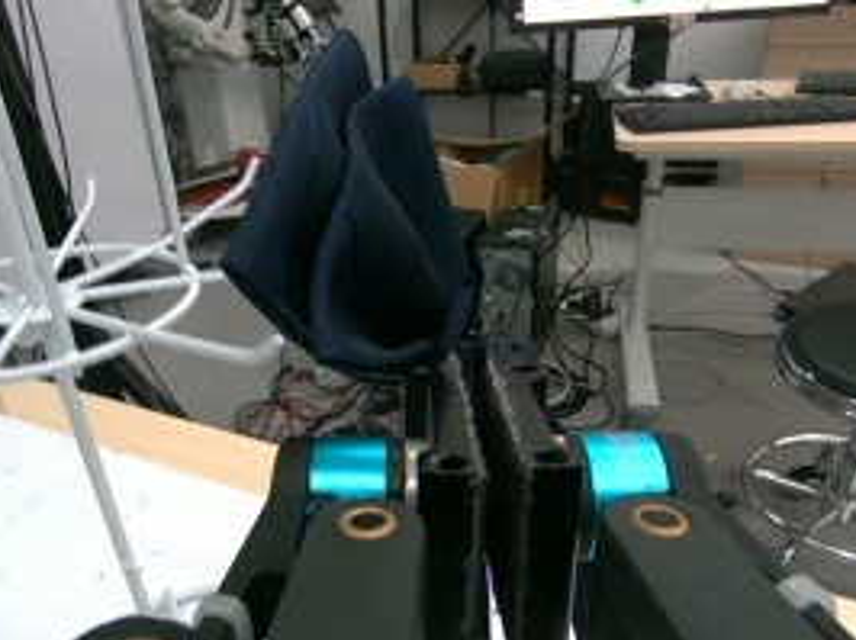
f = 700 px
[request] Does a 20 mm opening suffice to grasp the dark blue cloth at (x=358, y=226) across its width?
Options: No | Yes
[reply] No
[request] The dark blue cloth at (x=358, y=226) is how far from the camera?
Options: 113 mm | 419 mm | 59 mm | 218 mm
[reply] 113 mm
